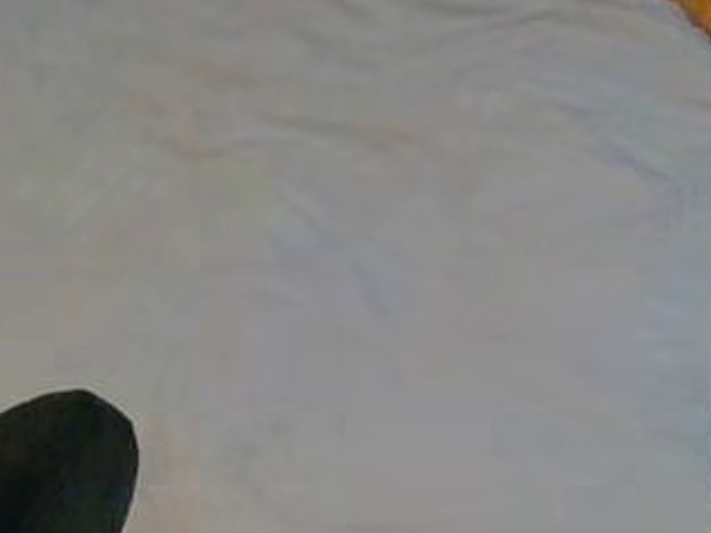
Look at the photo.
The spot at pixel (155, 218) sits 21.1 inches from the camera.
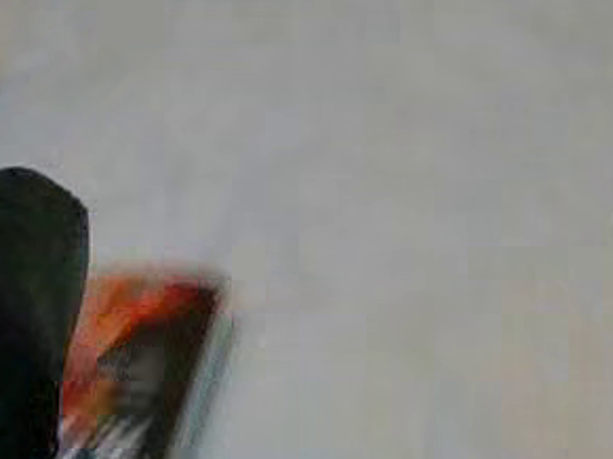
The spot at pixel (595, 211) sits 14.1 inches from the camera.
